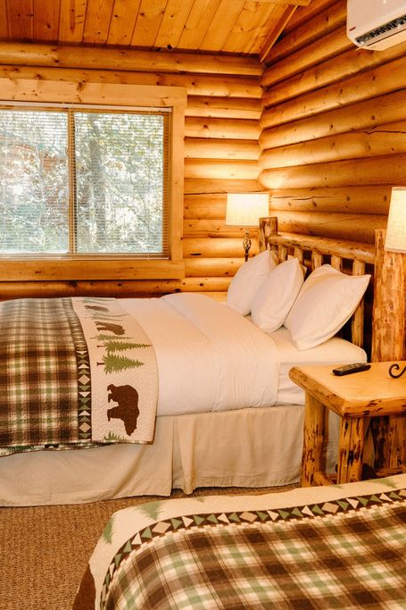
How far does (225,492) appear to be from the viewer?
11.3 feet

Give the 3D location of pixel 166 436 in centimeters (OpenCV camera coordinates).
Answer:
(-19, 66, 328)

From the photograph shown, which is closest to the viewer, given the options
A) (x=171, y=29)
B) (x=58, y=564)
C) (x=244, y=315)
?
(x=58, y=564)

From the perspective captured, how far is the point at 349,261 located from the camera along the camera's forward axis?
13.2 feet

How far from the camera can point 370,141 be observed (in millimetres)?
3714

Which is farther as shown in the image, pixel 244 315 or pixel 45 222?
pixel 45 222

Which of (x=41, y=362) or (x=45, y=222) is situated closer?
(x=41, y=362)

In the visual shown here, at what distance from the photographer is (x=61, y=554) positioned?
2.79m

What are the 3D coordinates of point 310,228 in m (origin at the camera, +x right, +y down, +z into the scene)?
(0.76, -0.54, 4.66)

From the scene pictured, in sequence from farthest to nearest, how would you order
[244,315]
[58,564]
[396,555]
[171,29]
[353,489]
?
[171,29]
[244,315]
[58,564]
[353,489]
[396,555]

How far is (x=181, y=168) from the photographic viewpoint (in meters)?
5.51

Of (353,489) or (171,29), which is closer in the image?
(353,489)

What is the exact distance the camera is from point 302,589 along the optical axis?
1463 millimetres

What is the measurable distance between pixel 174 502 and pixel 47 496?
1.58m

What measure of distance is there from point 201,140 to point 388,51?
240 centimetres

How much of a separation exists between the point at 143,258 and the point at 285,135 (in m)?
1.56

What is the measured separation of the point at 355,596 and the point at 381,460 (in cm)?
188

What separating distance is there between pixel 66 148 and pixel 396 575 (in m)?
4.54

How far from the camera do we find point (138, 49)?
210 inches

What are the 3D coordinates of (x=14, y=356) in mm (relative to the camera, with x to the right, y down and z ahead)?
(-908, 250, 3112)

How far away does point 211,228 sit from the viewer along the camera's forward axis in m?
5.71

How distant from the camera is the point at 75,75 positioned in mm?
5198

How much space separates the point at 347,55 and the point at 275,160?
1.46 m
